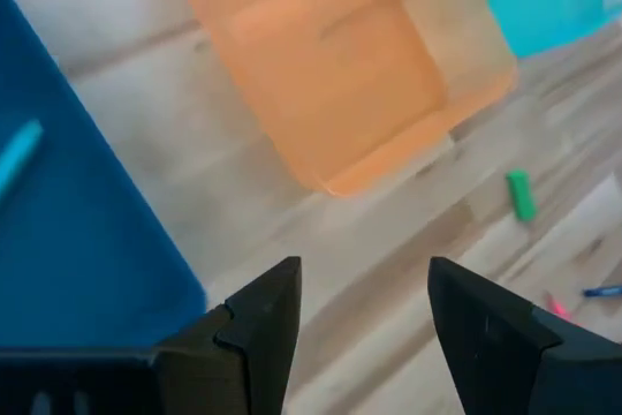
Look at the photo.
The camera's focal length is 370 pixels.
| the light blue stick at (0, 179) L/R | left |
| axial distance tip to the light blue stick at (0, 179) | 12 centimeters |
